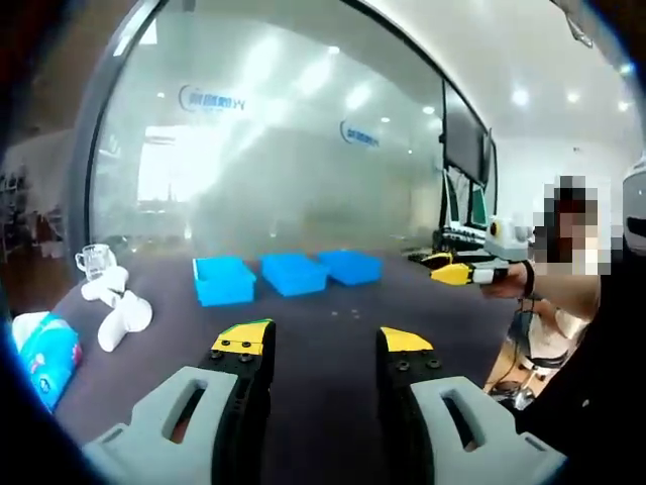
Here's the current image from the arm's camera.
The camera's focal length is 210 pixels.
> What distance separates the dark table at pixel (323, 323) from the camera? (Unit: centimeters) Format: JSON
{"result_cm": 34.8}
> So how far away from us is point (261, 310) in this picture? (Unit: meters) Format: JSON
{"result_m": 0.367}
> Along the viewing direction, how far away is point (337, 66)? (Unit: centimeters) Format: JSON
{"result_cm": 75.1}
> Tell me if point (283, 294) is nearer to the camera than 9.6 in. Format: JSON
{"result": false}
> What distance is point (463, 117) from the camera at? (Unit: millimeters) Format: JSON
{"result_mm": 771}
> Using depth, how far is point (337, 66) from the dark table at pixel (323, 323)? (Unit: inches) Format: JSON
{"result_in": 40.0}
